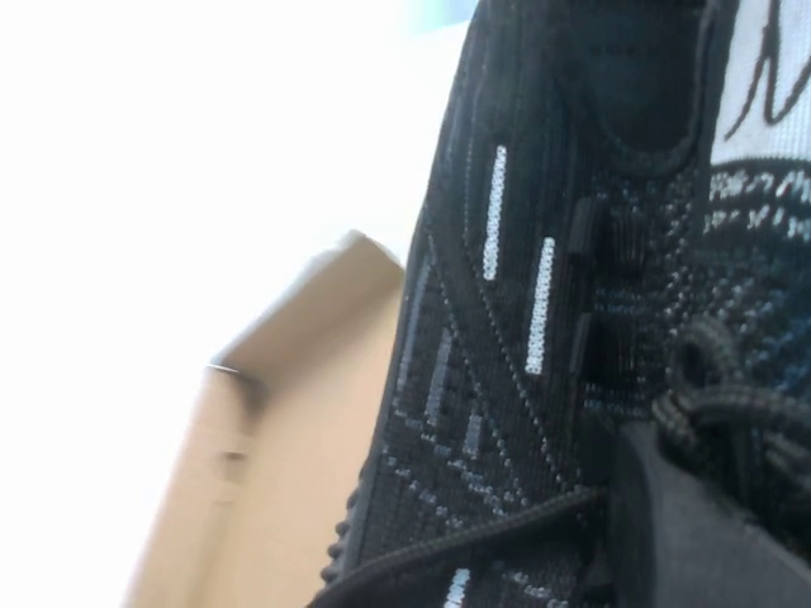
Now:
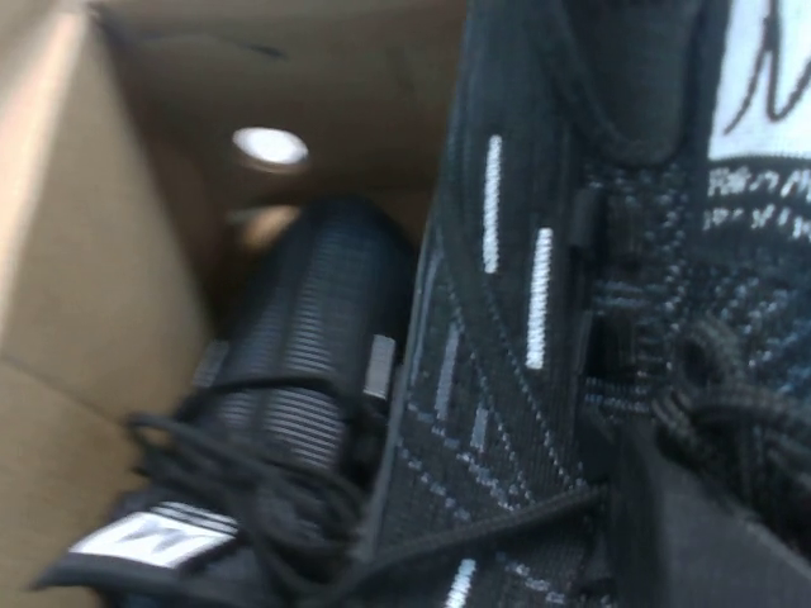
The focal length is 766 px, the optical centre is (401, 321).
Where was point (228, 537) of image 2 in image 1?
out of view
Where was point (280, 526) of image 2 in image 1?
out of view
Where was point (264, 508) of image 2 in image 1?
out of view
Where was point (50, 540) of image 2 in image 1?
out of view
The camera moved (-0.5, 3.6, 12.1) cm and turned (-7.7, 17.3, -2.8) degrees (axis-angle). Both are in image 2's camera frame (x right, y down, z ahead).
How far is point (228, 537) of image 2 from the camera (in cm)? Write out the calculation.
In image 1: out of view, so can't triangulate
Estimated depth ~ 20.1 cm
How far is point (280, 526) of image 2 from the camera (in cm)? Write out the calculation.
In image 1: out of view, so can't triangulate
Estimated depth ~ 21.5 cm
